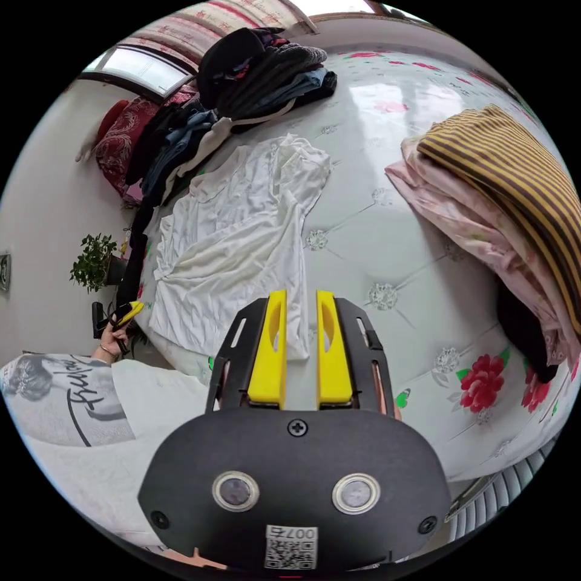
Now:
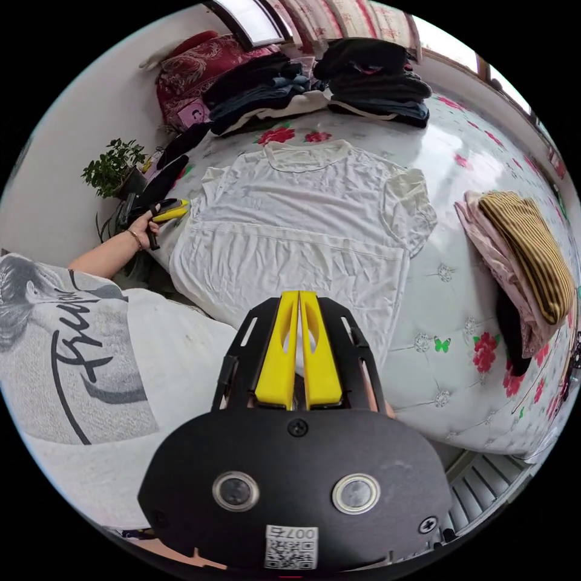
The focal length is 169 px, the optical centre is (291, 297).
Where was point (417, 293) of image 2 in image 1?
hidden
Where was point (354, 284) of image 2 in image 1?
hidden
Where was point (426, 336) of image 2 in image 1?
hidden
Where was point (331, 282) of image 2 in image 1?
hidden
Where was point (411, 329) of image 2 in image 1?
hidden
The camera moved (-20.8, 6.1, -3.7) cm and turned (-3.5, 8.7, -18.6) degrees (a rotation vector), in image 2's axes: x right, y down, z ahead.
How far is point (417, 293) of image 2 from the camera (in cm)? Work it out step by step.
In image 1: hidden, so can't triangulate
Depth by eye ≈ 24.8 cm
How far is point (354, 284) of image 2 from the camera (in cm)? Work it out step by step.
In image 1: hidden, so can't triangulate
Depth by eye ≈ 28.0 cm
